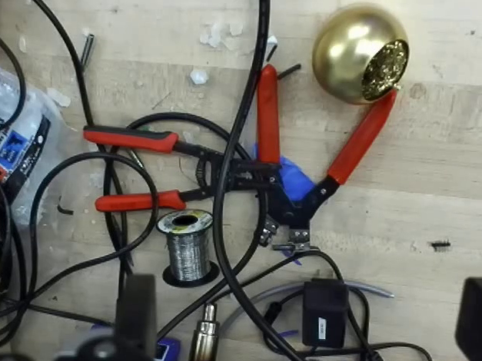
If you kept only the pixel columns with index above width / 2, would the black adapter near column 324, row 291 still be visible? Yes
From the camera's own point of view, is the black adapter toward its right or left? Right
